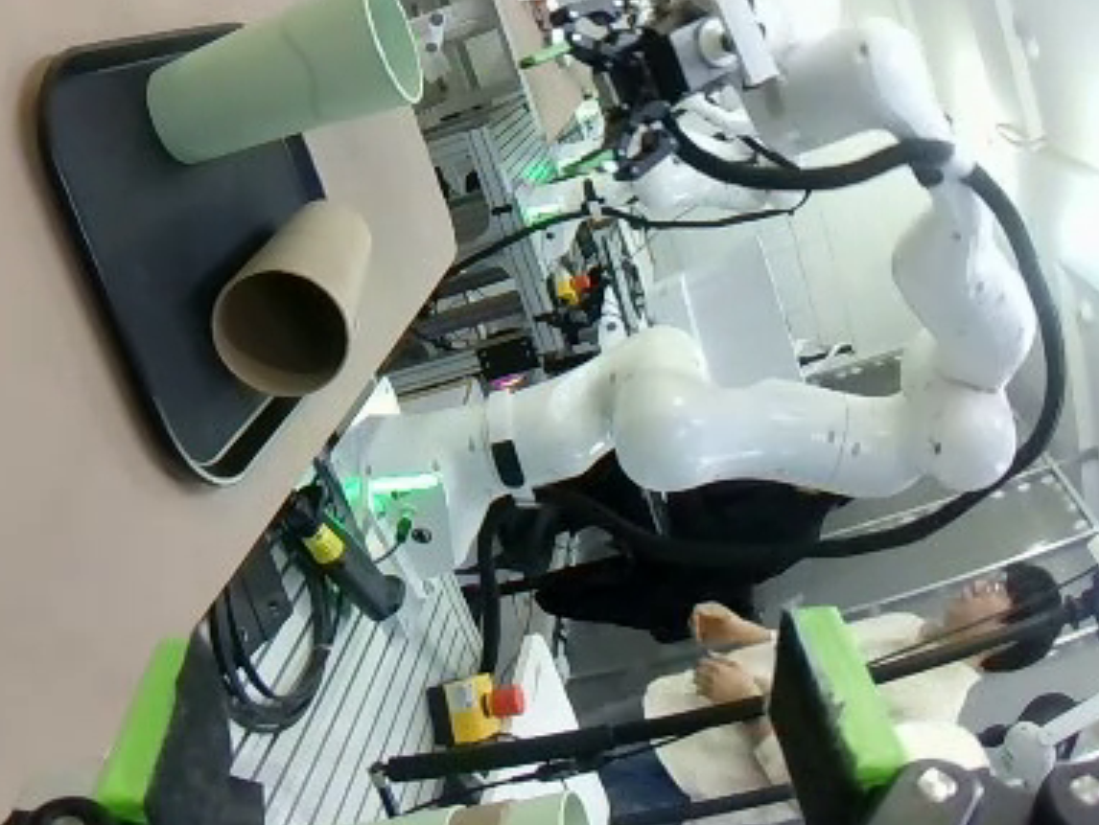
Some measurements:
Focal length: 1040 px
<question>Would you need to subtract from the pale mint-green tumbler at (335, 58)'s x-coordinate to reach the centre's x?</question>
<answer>no</answer>
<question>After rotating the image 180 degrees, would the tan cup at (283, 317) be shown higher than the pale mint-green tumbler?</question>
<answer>yes</answer>
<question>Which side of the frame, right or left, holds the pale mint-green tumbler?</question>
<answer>left</answer>
